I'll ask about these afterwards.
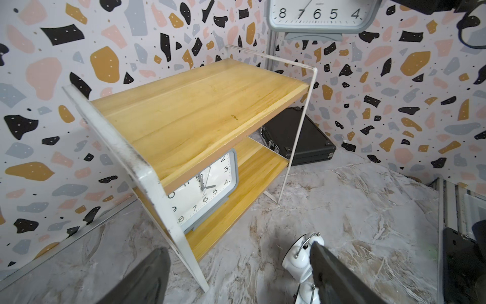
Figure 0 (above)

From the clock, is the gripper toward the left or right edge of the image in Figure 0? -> left
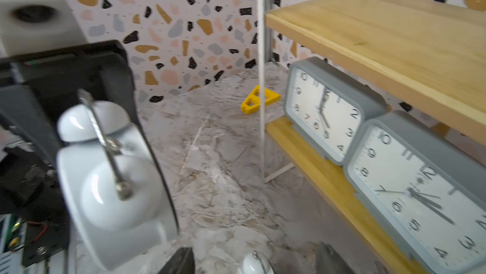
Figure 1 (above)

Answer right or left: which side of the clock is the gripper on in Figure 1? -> left
